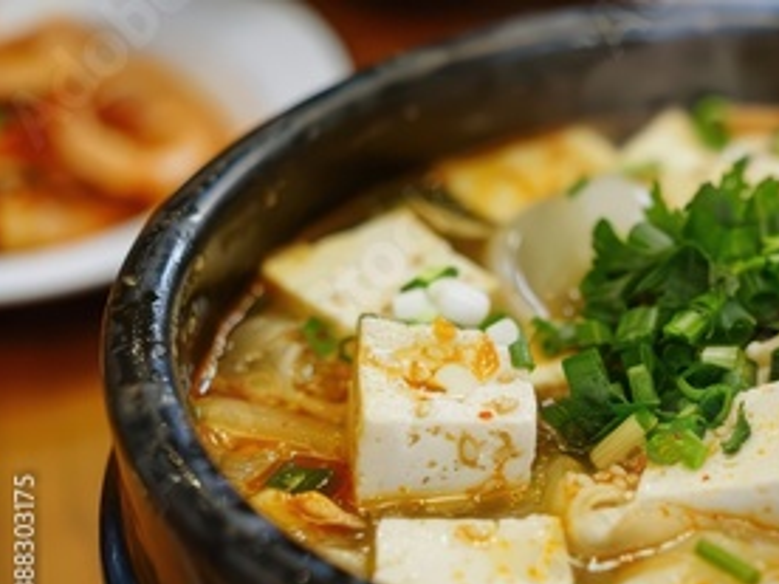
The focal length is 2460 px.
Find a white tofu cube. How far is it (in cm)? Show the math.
Pixel: (365, 269)
Edge pixels: (266, 283), (489, 272)
Size in pixels = sqrt((489 - 266)^2 + (283 - 272)^2) = 223 px
Actual size: about 3.3 cm
Distance = focal length * actual size / size in pixels = 2460 * 3.3 / 223 = 36.4 cm
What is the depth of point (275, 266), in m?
0.362
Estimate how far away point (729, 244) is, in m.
0.355
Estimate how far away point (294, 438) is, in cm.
33.9
